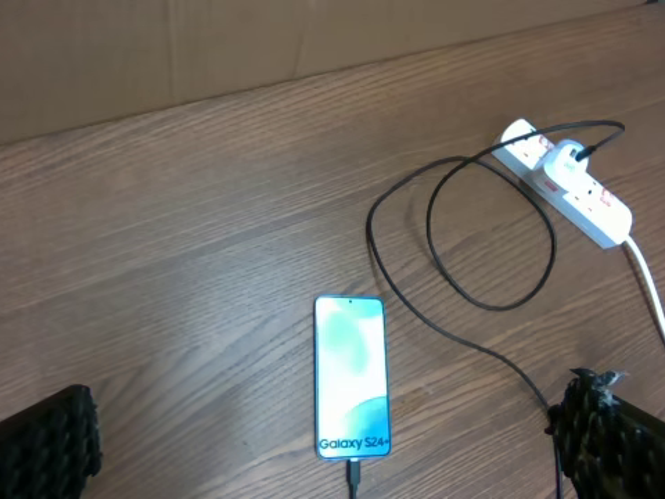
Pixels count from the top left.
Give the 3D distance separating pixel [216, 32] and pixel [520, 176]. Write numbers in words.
four hundred ten millimetres
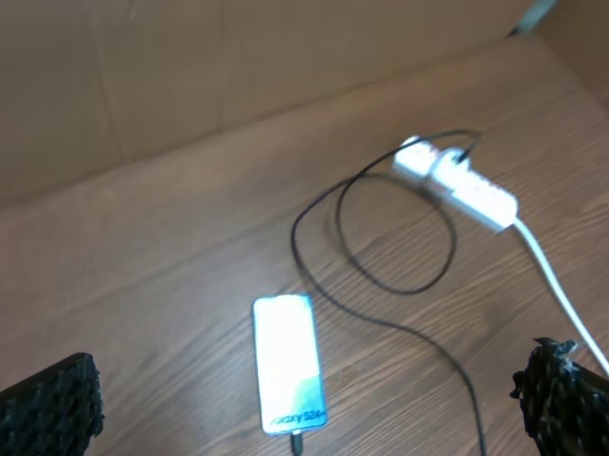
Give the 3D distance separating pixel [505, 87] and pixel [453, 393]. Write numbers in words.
five hundred ninety-eight millimetres
